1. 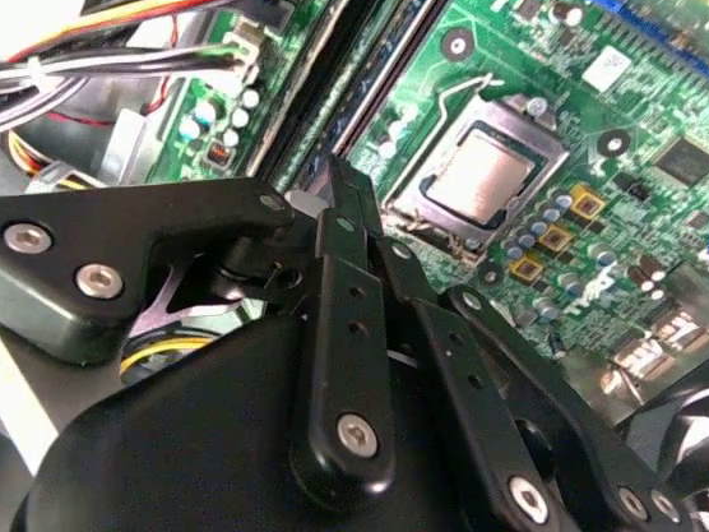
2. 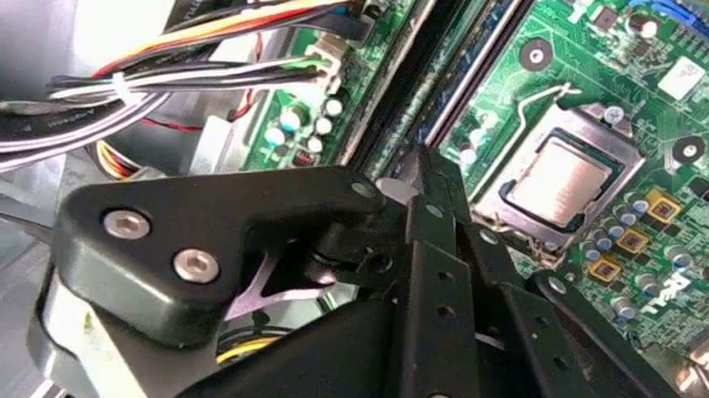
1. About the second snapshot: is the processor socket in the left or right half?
right
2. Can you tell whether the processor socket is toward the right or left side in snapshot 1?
right
